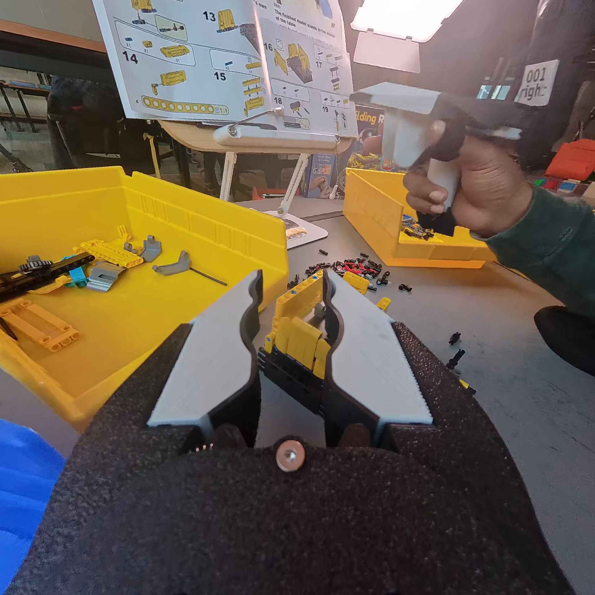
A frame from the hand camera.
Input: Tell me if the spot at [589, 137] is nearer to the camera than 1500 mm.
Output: no
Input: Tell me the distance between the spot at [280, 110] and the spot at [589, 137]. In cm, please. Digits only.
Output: 545.6
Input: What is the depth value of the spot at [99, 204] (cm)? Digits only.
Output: 33.9
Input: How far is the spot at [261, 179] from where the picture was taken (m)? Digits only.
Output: 2.421
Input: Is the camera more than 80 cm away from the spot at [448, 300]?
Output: no
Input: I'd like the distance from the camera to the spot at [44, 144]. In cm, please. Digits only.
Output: 327.5
